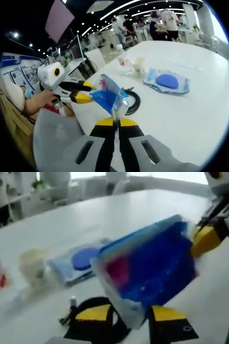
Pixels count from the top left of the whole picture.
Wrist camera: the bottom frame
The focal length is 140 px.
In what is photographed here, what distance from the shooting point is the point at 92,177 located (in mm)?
3217

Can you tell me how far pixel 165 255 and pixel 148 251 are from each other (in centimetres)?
2.4

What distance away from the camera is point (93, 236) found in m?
0.537

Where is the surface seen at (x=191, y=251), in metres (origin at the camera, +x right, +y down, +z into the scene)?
(0.097, -0.007, 0.162)

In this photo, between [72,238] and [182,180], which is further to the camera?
[182,180]

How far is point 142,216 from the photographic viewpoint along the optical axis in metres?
0.732

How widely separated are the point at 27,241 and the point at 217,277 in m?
0.708

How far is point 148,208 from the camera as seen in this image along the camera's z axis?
2.879ft

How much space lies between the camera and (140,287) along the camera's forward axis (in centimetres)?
14.3

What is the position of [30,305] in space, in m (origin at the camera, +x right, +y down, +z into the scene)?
(-0.188, 0.109, 0.265)

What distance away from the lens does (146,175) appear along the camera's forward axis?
233.6cm

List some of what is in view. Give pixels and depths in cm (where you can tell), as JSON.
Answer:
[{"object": "clear bag", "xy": [72, 262]}, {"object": "blue pack", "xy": [145, 264], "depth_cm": 14.7}, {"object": "cup", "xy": [33, 266], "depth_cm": 26.6}, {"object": "white table", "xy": [130, 209], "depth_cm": 86.2}]

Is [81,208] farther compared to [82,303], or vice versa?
[81,208]

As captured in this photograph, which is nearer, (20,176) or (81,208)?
(81,208)

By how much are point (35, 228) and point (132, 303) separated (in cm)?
72.7

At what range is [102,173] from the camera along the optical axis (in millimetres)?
3028

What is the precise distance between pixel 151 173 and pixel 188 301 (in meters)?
2.642

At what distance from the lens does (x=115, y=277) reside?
13.6cm
